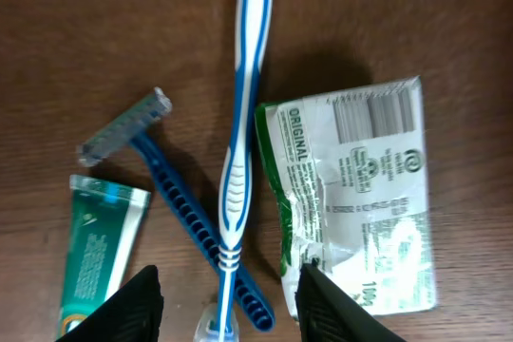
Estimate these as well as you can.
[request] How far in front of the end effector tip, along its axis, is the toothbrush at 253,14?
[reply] 0.063 meters from the fingertips.
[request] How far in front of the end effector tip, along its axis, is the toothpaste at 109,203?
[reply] 0.046 meters from the fingertips.
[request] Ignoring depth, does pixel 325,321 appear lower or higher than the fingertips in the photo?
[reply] In the photo, pixel 325,321 appears lower than the fingertips.
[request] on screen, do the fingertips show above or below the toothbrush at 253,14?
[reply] The fingertips appear below the toothbrush at 253,14 in the image.
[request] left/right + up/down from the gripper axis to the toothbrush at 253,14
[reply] Shift 0.009 meters right and 0.074 meters up.
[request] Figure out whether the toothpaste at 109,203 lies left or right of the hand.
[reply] Hmm, left.
